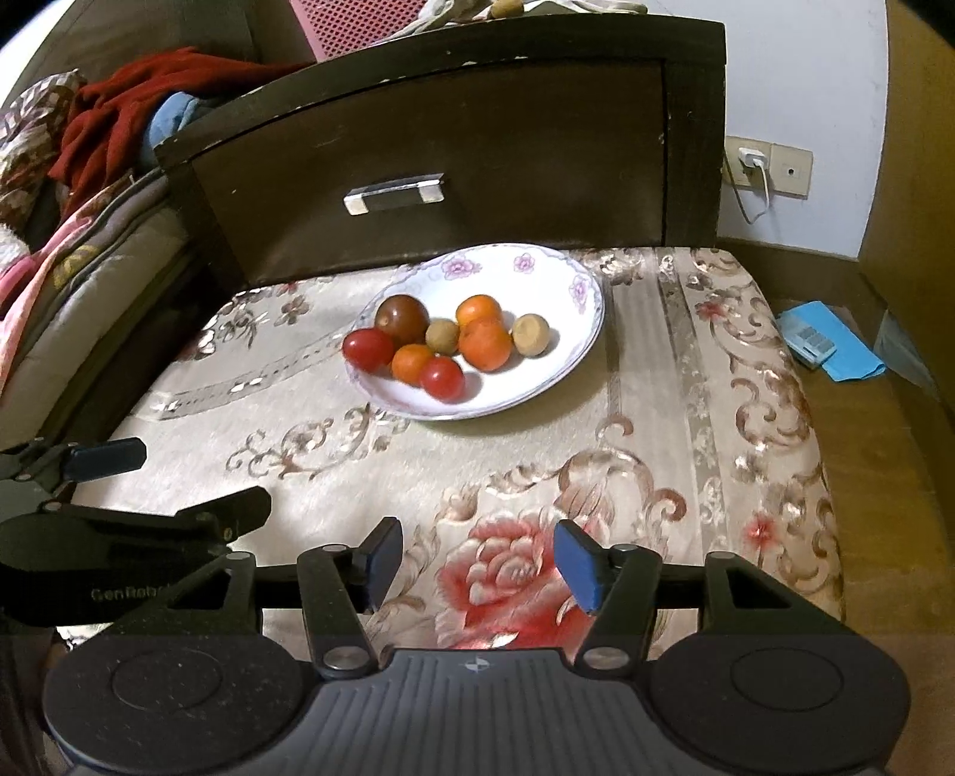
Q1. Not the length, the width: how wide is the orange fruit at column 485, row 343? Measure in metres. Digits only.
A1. 0.032

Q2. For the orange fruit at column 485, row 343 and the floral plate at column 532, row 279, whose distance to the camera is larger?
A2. floral plate

